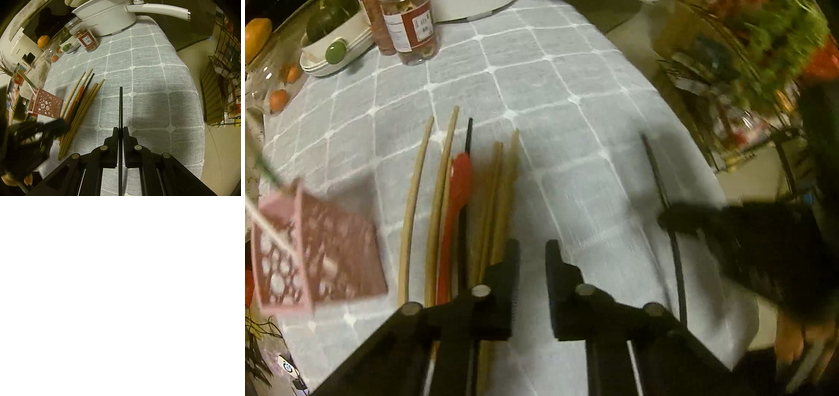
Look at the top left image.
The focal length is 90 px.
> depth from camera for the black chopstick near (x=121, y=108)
5.4 inches
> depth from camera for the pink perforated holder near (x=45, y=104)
7.8 inches
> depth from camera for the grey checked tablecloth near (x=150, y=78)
7.3 inches
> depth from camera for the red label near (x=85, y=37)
9.1 inches
